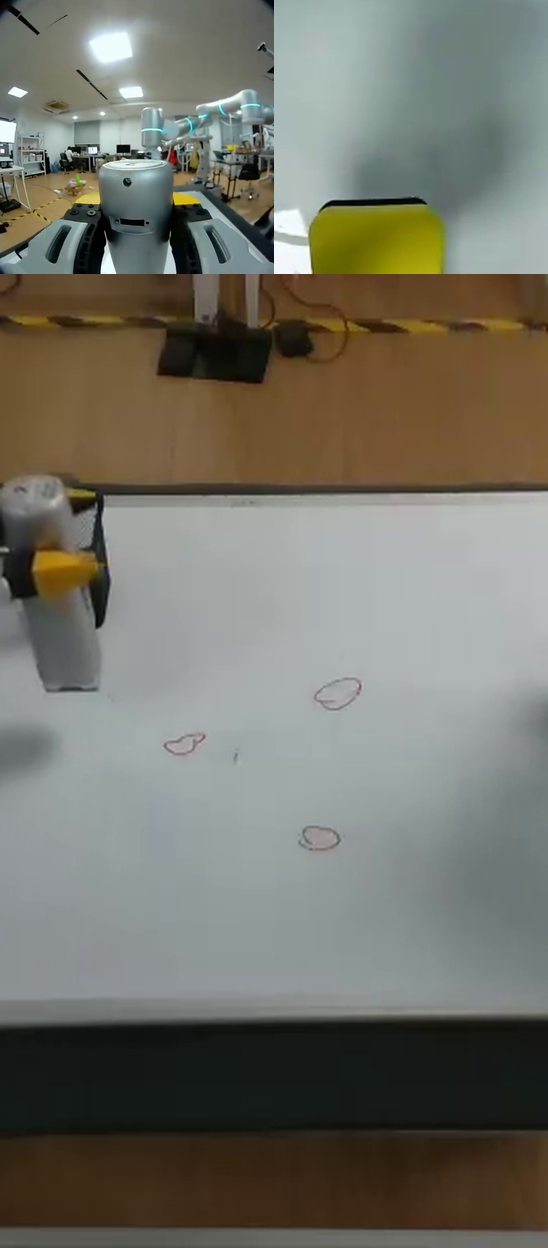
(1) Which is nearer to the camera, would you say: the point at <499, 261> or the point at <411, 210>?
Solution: the point at <411, 210>
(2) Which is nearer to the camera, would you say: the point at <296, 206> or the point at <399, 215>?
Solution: the point at <399, 215>
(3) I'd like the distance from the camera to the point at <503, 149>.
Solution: 18.4cm
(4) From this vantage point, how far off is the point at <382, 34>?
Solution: 17.3cm
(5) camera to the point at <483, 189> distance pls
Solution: 18.1cm
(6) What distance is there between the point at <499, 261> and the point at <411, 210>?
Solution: 11.9cm
